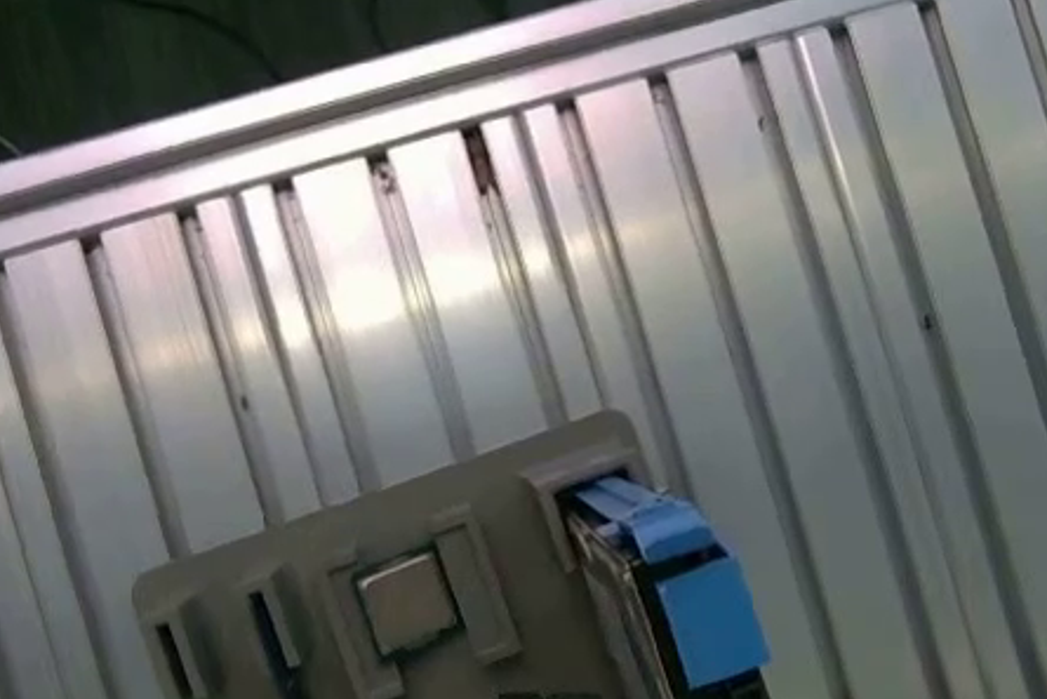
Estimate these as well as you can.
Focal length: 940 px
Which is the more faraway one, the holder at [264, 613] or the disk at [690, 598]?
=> holder
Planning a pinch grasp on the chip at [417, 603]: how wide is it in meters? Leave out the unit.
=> 0.032
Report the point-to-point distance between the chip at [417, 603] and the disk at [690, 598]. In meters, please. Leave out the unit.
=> 0.161
